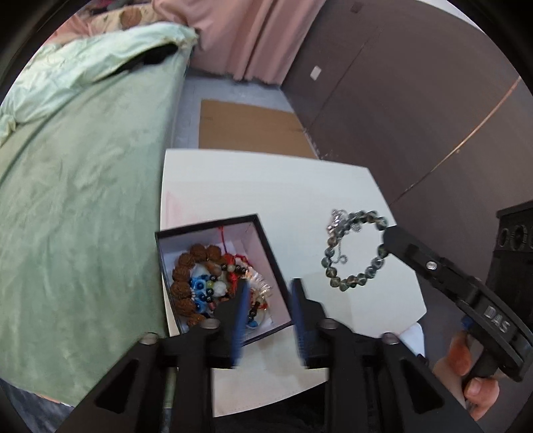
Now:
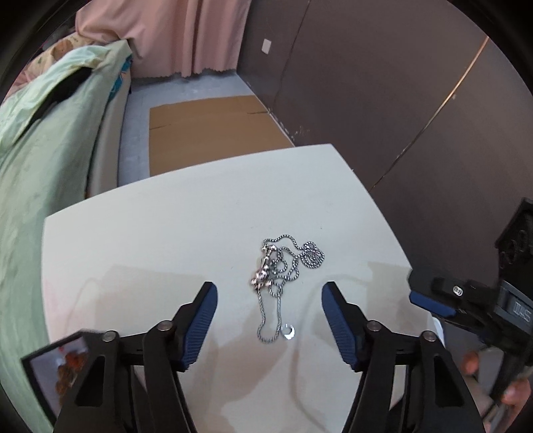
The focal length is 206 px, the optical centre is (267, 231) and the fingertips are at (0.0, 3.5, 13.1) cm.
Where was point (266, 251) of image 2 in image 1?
[334, 215]
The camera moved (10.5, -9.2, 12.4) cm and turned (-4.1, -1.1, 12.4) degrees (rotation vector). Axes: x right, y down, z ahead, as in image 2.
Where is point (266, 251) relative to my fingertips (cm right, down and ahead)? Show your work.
In image 1: (334, 215)
Lens distortion: small
Corrected for the turn = (334, 215) rotated by (4.1, 1.1, -12.4) degrees = (332, 185)
Parallax in x = 332 - 266 = 66 px
Pixels from centre = 332 - 267 = 65 px
Depth = (focal length × move right - pixels from centre × move ahead) / parallax = (206 × 10.5 - 65 × 12.4) / 66 = (2163 - 806) / 66 = 1357 / 66 = 20.6 cm
Right of the camera = (x - centre x) × depth / focal length = (266 - 267) × 20.6 / 206 = -0.1 cm
Down from the camera = (y - centre y) × depth / focal length = (251 - 231) × 20.6 / 206 = 2.0 cm
Offset = (right, down, depth) - fingertips = (-0.1, 2.0, 20.6) - (0.0, 3.5, 13.1) = (-0.1, -1.5, 7.5) cm
Between the fingers? no
